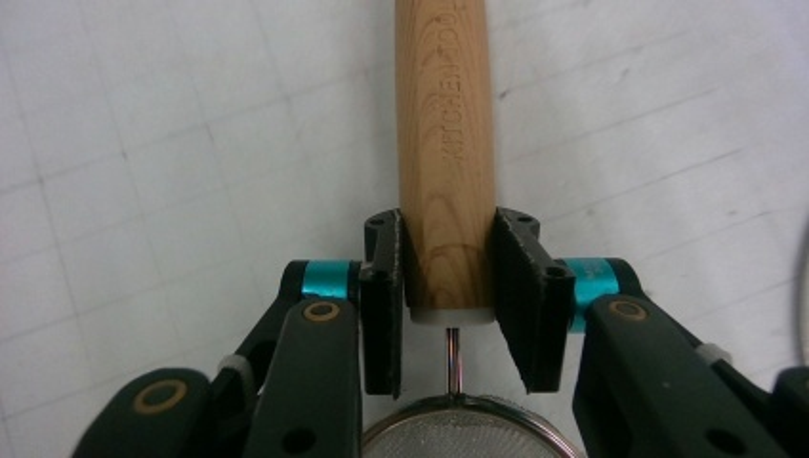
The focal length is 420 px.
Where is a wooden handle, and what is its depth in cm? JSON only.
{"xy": [441, 46], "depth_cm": 9.0}
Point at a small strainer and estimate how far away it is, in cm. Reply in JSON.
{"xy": [451, 424], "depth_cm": 8.9}
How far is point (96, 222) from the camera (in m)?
0.12
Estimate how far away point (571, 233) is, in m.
0.12
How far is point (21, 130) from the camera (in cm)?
11.8
